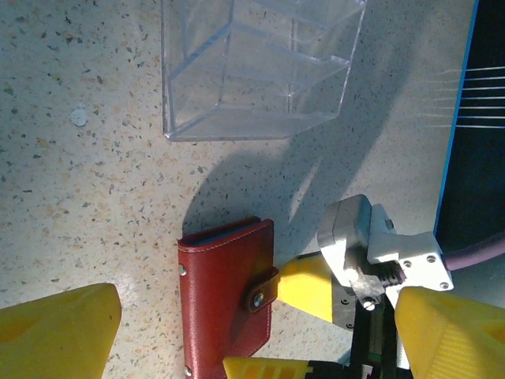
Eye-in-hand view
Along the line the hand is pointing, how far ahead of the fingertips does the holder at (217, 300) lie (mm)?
about 70 millimetres
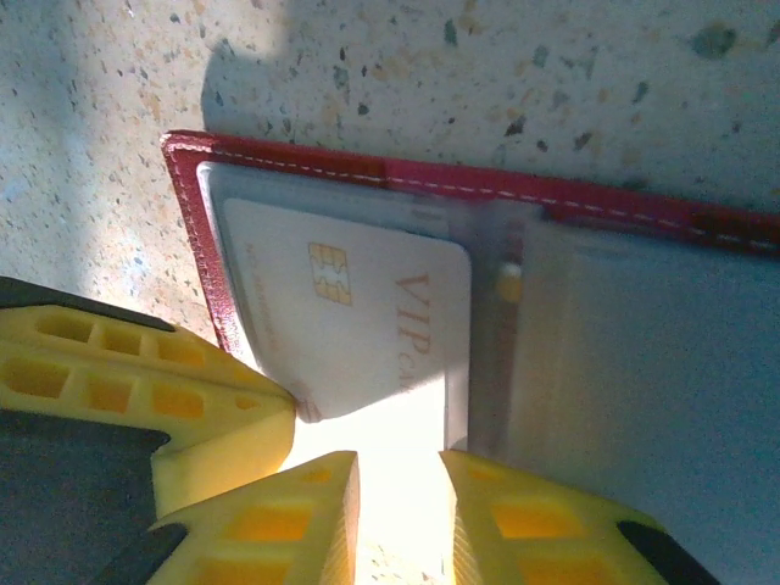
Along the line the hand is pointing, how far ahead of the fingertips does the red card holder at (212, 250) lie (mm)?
about 36 millimetres
